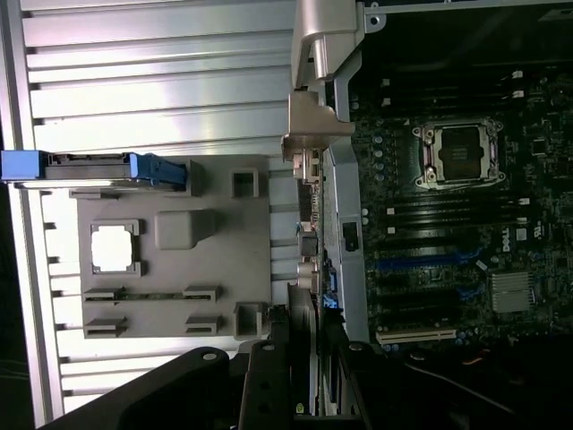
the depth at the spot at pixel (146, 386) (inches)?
~3.4 in

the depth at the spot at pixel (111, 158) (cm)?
~25.1 cm

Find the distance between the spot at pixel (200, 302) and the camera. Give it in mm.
~381 mm

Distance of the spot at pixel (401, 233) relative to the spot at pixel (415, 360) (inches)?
~11.9 in

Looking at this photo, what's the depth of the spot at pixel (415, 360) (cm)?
~10.2 cm

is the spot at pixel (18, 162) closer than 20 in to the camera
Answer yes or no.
yes

